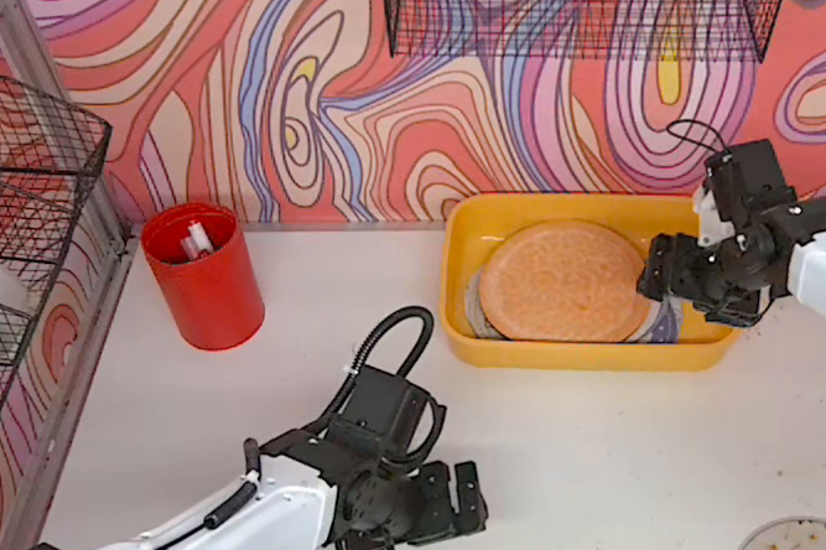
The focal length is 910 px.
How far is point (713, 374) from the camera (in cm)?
107.5
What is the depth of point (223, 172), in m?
1.20
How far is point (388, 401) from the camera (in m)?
0.72
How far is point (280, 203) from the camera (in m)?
1.23
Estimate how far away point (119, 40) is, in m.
1.05
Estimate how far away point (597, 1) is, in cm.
103.5
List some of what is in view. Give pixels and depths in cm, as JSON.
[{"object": "red cylindrical cup", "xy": [202, 257], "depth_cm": 102.0}]
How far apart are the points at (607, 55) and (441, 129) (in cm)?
22.9
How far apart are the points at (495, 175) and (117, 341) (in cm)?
52.1
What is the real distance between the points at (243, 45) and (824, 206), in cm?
68.8
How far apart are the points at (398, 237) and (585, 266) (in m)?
0.28
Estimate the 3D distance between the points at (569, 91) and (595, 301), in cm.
26.1
